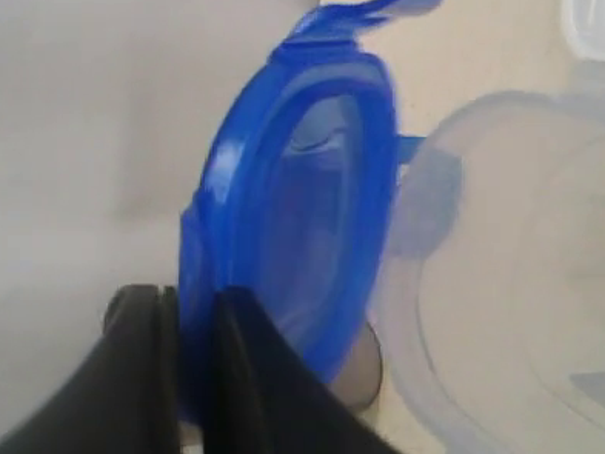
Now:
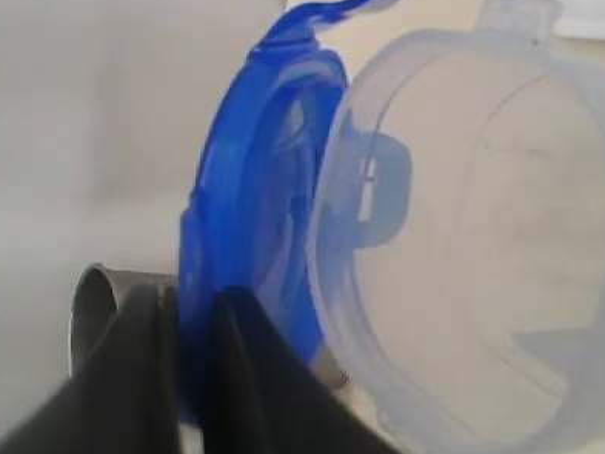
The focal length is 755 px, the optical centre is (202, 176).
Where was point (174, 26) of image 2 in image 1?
[205, 47]
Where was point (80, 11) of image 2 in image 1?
[114, 31]
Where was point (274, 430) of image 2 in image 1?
on the gripper
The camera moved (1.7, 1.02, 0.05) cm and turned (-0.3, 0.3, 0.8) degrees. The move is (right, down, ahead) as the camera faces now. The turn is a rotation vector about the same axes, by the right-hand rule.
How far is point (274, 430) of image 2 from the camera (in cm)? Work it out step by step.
Match in image 1: it moves with the camera, so can't triangulate
Depth by eye ≈ 7.6 cm
